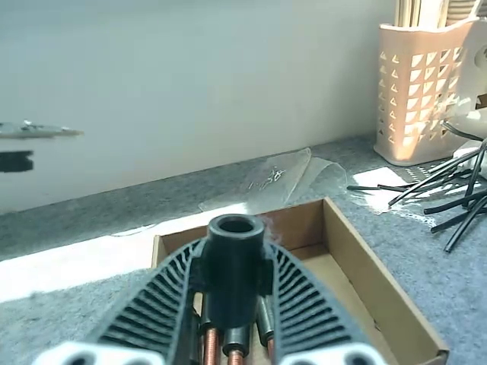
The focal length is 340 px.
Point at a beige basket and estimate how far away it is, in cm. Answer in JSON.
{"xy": [420, 61], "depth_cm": 36.5}
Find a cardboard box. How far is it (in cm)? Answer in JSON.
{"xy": [313, 230], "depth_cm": 31.4}
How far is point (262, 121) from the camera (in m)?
0.483
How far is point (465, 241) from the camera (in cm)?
30.6
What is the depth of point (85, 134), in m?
0.435
